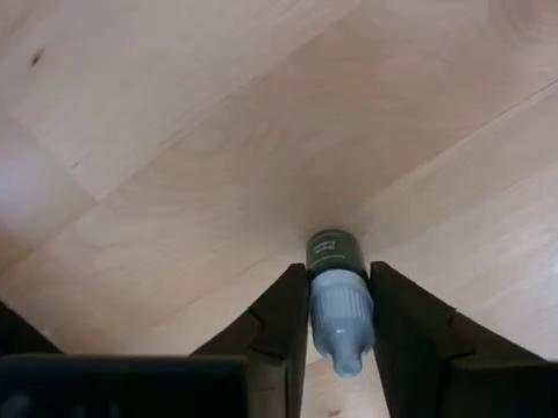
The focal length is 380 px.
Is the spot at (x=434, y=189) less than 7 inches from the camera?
yes

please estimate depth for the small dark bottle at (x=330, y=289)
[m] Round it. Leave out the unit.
0.09

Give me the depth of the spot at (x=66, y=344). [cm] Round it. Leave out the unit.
14

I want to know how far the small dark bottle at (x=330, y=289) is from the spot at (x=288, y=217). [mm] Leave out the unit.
36

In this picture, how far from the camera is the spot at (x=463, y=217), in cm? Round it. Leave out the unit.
12

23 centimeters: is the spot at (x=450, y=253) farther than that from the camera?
no

